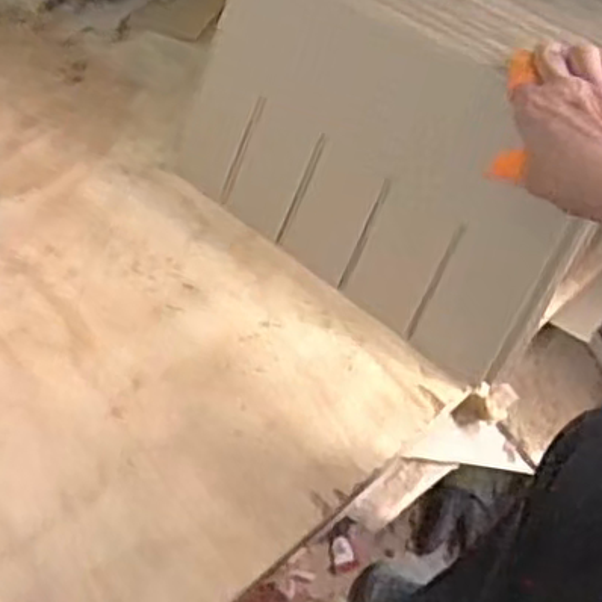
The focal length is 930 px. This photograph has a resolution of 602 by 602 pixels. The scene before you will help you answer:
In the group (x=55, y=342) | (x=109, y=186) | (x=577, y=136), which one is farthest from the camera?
(x=109, y=186)

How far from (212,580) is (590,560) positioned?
1.056 ft

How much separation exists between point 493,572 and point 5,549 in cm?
37.9

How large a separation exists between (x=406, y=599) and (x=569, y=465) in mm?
175

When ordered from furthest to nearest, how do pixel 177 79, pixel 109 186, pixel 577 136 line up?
pixel 177 79
pixel 109 186
pixel 577 136

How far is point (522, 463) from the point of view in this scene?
74.4cm

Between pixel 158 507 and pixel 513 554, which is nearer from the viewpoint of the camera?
pixel 158 507

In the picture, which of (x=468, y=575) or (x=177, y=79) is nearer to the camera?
(x=468, y=575)

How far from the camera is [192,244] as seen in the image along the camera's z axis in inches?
31.02

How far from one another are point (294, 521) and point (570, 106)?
32.0 centimetres

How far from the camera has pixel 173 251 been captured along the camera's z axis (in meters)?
0.78

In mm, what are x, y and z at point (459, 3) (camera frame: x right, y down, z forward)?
(120, -226, 686)

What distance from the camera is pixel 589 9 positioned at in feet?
2.22

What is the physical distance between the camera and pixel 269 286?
74.5 centimetres

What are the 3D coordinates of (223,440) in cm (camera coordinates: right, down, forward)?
(-5.4, 9.7, 65.9)

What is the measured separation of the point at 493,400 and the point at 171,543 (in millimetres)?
273

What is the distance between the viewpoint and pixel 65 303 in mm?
751

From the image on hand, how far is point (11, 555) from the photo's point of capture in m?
0.61

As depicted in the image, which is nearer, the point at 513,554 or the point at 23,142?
the point at 513,554

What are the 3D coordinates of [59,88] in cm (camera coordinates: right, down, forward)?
(-24.3, -21.4, 93.4)

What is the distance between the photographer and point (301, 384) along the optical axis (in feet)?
2.27

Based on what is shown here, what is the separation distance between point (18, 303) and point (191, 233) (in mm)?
150

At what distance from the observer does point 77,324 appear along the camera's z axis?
73.5cm
